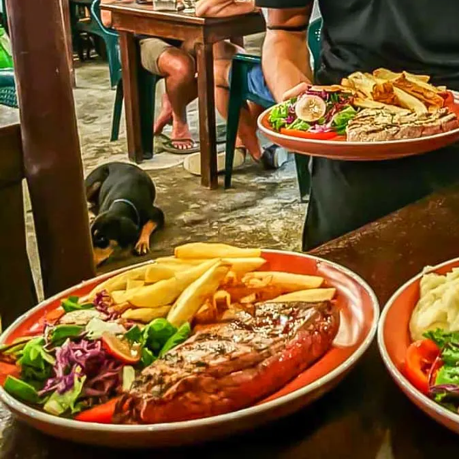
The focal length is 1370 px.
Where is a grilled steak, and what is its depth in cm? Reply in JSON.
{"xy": [231, 361], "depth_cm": 98.5}
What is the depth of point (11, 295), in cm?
163.6
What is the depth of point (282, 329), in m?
1.04
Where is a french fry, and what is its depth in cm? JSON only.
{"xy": [169, 287], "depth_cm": 109.8}
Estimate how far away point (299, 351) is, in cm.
102.4
